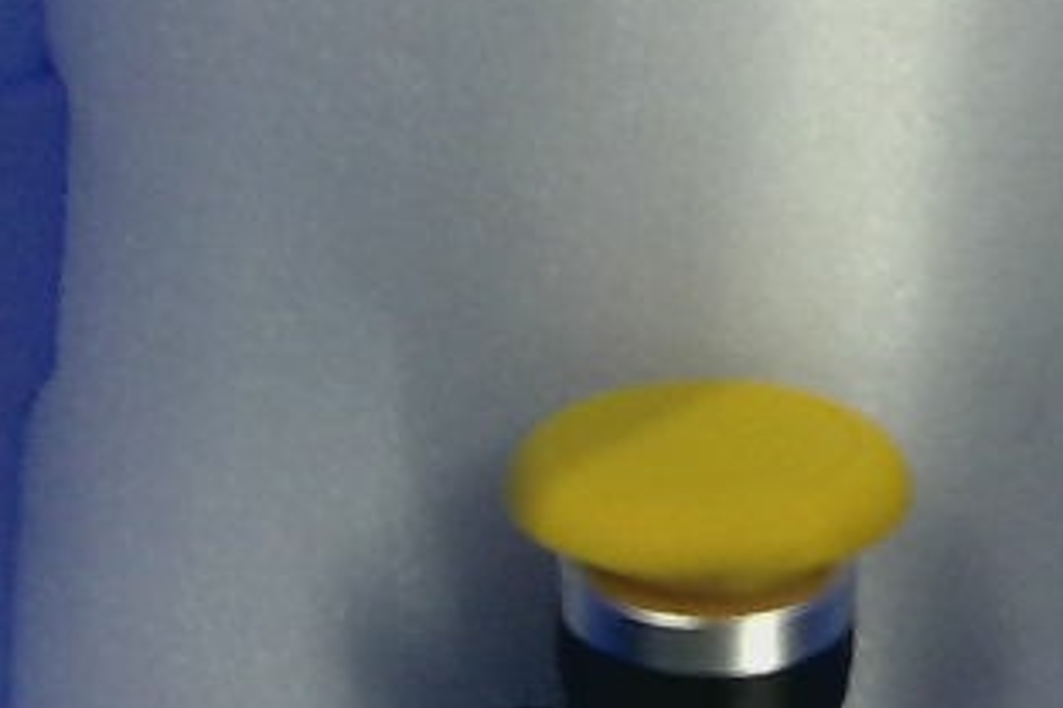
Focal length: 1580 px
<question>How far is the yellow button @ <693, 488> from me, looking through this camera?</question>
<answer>15.4 cm</answer>
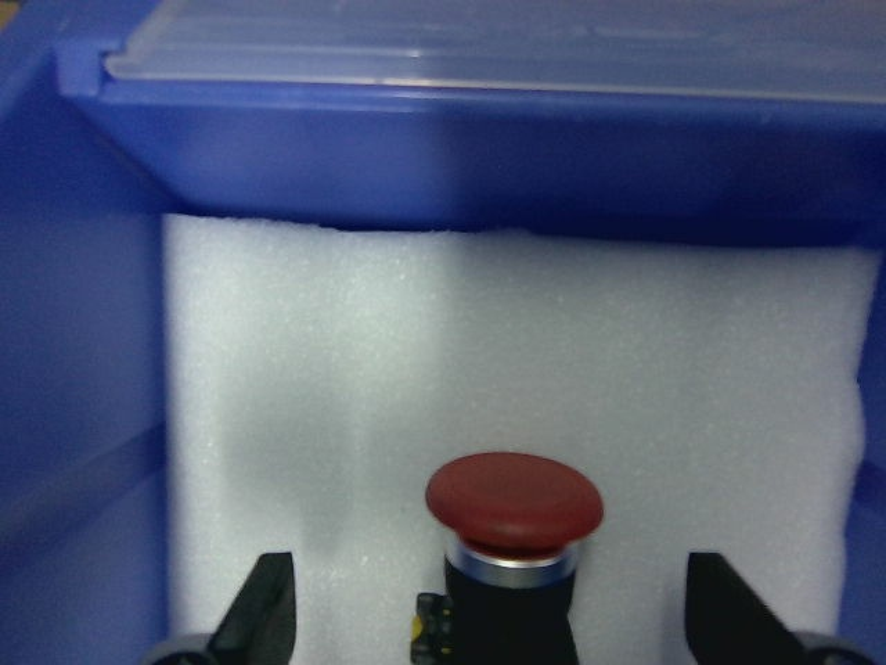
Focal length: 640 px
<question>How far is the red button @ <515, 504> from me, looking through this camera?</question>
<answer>13.4 cm</answer>
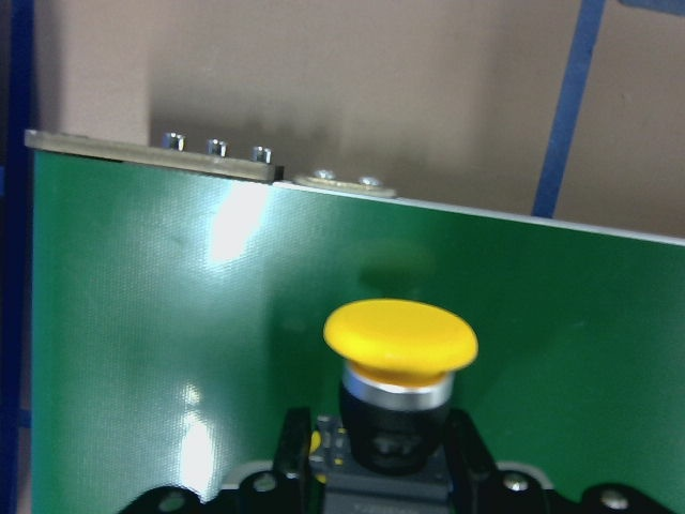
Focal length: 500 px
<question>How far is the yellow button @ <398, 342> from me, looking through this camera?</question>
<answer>12.7 cm</answer>
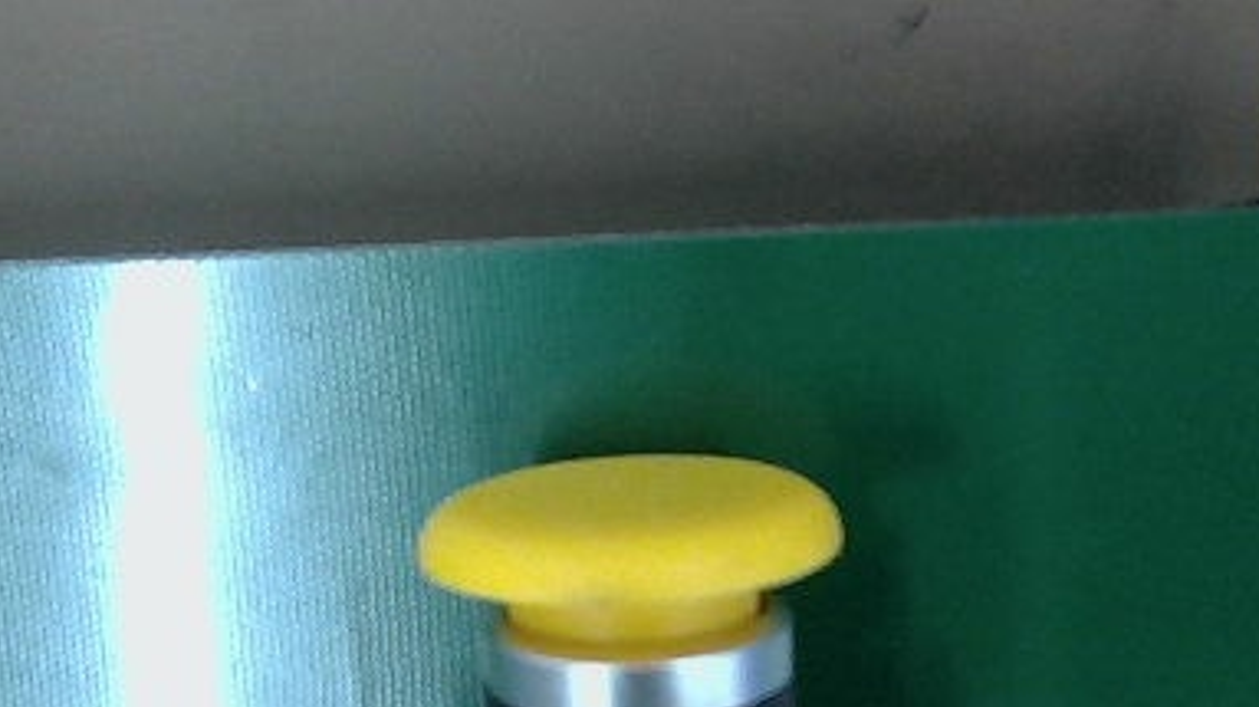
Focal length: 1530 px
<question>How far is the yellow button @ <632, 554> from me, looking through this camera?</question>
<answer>13.7 cm</answer>
